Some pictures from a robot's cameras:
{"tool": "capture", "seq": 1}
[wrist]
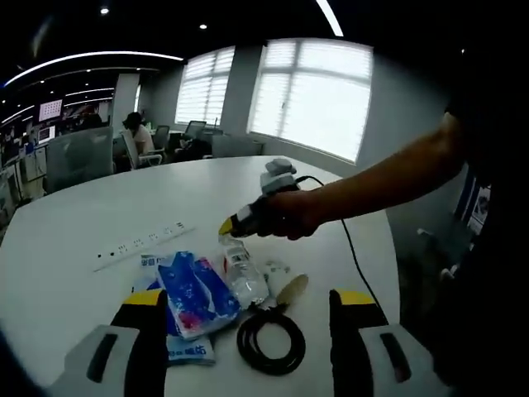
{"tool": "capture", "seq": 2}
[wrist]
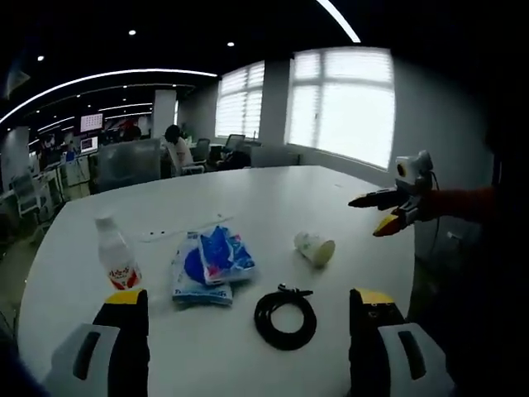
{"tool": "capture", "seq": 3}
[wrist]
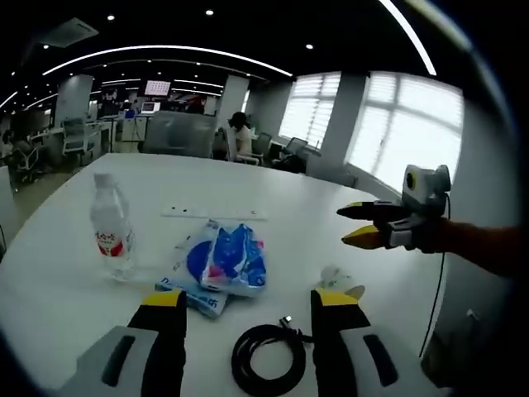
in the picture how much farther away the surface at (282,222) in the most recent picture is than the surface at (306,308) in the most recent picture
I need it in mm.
224 mm farther.

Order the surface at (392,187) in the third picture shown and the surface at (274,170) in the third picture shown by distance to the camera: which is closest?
The surface at (274,170) in the third picture shown is the nearer one.

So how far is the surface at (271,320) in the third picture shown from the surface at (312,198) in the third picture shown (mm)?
Approximately 545 mm.

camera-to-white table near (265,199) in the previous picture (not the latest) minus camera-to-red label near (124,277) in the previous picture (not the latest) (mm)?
515 mm more distance.

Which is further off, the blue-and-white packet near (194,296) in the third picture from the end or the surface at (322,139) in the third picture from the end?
Probably the surface at (322,139) in the third picture from the end.

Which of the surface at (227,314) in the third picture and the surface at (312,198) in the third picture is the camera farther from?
The farther one is the surface at (312,198) in the third picture.

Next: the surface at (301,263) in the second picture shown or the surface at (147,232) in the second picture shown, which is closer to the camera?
That would be the surface at (301,263) in the second picture shown.

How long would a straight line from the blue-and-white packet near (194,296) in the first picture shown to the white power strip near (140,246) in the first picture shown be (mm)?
That's roughly 206 mm.

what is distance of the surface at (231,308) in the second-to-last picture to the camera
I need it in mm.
Roughly 266 mm from the viewpoint.

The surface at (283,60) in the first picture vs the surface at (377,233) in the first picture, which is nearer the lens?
The surface at (377,233) in the first picture, it seems.

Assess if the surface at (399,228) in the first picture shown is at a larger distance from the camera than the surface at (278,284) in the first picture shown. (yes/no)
Yes.

